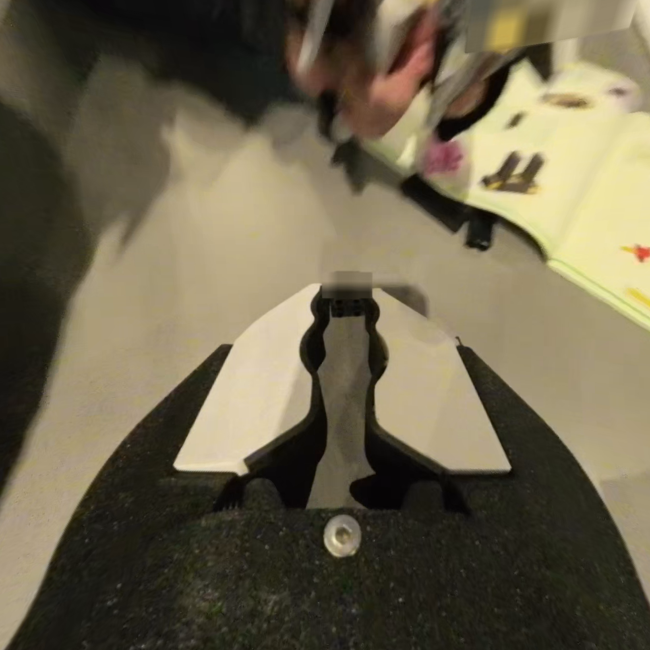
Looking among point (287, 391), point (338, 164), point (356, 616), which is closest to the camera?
point (356, 616)

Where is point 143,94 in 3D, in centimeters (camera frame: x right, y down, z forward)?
(-12.6, -16.5, 23.0)

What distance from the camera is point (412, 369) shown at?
0.09 meters

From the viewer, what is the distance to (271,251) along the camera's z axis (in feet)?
0.67

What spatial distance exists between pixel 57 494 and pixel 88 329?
83 millimetres

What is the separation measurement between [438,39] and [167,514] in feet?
0.64

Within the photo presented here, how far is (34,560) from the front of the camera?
0.16 metres

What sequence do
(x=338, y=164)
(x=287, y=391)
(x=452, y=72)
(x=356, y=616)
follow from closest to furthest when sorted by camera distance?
(x=356, y=616)
(x=287, y=391)
(x=452, y=72)
(x=338, y=164)

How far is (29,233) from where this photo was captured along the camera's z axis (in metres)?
0.20

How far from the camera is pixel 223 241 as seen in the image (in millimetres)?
205

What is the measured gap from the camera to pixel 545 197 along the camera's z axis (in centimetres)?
20.0

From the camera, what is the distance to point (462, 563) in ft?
0.15

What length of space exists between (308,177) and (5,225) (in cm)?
18.5

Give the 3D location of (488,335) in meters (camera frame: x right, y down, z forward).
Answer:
(0.104, 0.005, 0.193)

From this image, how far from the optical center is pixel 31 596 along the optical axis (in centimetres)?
15.8

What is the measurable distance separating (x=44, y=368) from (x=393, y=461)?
7.85 inches

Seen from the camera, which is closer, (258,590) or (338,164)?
(258,590)

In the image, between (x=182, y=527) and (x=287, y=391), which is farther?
(x=287, y=391)

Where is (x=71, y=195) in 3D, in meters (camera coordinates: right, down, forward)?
(-0.157, -0.083, 0.210)

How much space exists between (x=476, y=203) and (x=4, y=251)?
0.29 meters

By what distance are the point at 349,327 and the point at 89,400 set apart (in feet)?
0.47

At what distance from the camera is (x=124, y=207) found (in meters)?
0.21
